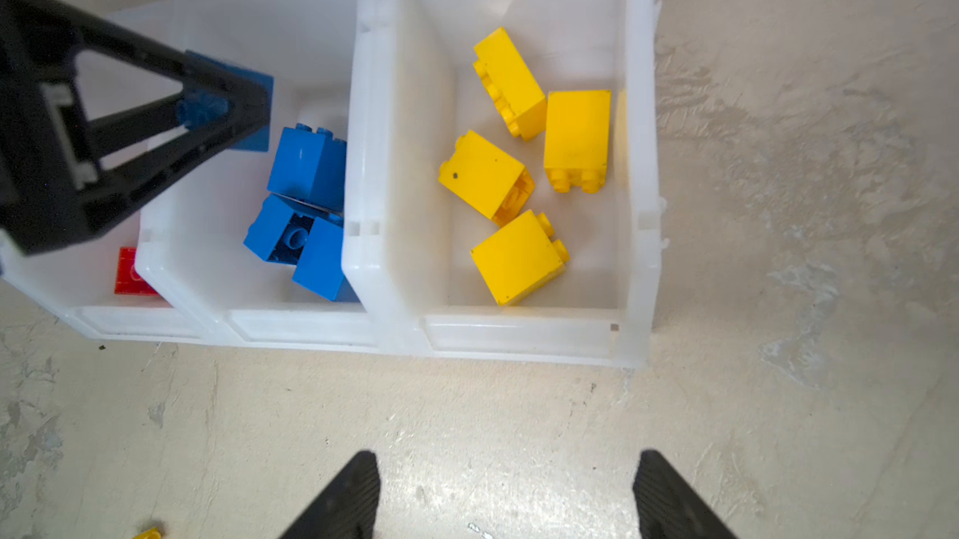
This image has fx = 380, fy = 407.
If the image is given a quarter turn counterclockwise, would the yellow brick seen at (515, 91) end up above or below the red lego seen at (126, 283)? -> above
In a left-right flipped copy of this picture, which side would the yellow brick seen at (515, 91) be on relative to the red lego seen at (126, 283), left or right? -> left
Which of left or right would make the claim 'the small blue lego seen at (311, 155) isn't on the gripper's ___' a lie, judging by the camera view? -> left
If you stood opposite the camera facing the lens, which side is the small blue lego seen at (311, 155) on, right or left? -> right
